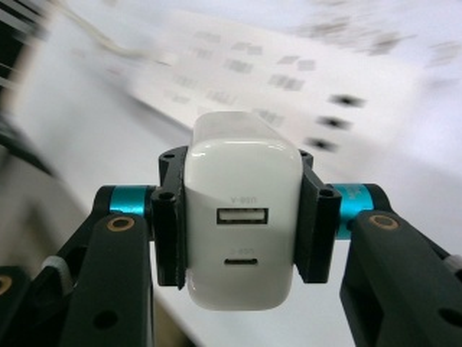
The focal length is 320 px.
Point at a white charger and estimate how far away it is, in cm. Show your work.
Location: (243, 162)
Edges: (186, 206), (297, 218)
Span in pixels = √((297 − 186)² + (218 − 206)²) = 112 px
Real span ≈ 3.2 cm
Depth = focal length × real span ÷ span in pixels = 320 × 3.2 ÷ 112 = 9.1 cm
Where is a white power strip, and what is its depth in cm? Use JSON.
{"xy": [332, 96], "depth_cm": 17.9}
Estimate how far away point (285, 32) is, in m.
0.240
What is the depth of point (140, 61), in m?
0.334
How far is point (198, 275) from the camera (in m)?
0.095
